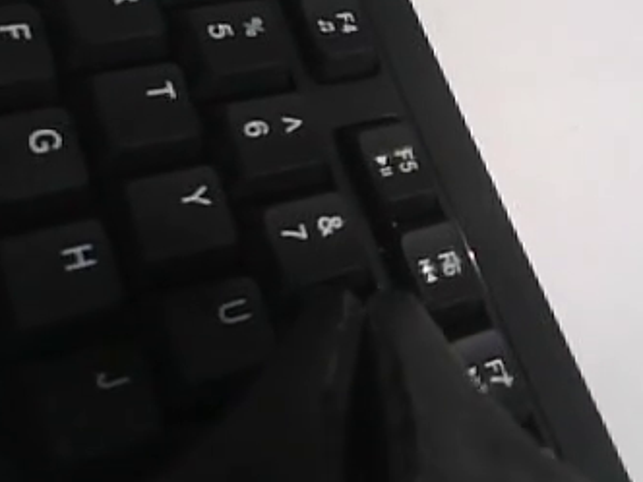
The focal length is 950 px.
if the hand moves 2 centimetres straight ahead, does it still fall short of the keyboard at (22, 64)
Yes.
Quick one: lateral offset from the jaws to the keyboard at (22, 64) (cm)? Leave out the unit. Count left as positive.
5.0
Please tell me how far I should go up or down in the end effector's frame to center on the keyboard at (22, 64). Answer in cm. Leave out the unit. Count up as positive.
3.4
